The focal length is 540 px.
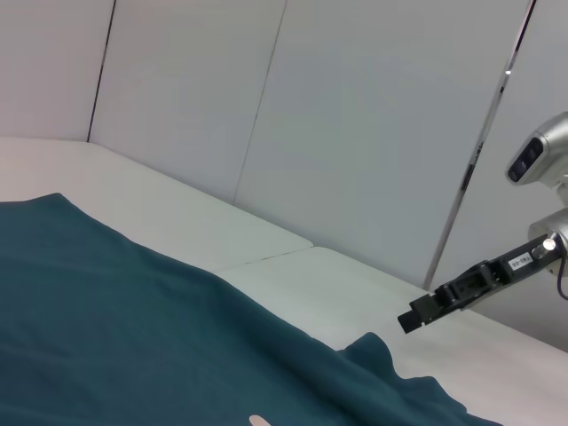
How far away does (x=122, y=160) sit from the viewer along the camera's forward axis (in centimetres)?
109.1

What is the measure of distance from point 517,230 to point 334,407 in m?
0.480

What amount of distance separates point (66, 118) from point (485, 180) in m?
0.800

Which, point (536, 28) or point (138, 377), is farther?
point (536, 28)

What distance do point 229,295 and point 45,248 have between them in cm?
20.6

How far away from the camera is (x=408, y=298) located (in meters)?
0.774

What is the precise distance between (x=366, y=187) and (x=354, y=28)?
0.254 metres

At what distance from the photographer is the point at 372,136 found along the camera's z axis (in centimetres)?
87.2

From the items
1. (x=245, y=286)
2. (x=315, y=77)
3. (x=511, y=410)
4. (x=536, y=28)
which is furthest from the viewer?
(x=315, y=77)

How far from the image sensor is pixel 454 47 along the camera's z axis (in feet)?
2.628

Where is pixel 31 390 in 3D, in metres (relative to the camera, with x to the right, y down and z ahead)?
(-0.162, 0.115, 0.359)

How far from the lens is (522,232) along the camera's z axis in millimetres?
785

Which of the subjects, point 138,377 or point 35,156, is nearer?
point 138,377

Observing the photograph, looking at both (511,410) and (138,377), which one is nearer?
(138,377)

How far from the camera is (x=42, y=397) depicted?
356mm

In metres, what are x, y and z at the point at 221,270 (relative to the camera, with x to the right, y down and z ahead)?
(-0.070, 0.066, 0.671)

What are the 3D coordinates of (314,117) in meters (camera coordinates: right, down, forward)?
(0.062, -0.169, 0.918)

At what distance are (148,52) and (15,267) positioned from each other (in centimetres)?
66.3

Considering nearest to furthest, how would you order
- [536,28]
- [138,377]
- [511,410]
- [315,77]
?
[138,377] < [511,410] < [536,28] < [315,77]

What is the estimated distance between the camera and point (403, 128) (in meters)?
0.848

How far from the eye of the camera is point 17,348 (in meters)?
0.399

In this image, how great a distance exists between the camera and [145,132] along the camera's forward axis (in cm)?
109.4

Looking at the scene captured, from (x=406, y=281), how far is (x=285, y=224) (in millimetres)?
235
